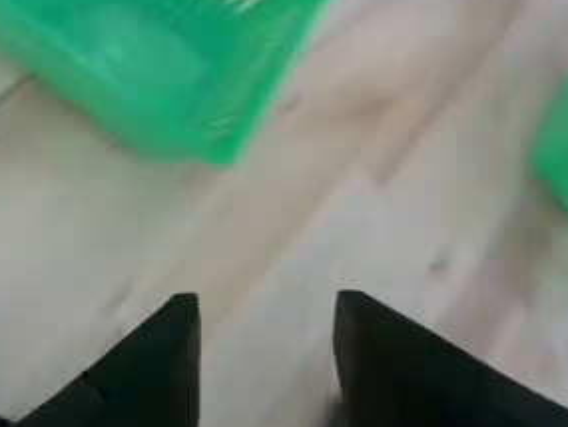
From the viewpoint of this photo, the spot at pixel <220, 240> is 28.9 centimetres away.
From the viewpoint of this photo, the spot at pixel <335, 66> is 34.7 centimetres away.
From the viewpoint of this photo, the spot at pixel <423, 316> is 34.7 centimetres away.
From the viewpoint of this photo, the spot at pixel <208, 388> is 27.2 centimetres away.
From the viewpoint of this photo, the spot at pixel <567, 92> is 44.2 centimetres away.
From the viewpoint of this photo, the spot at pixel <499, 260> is 38.7 centimetres away.
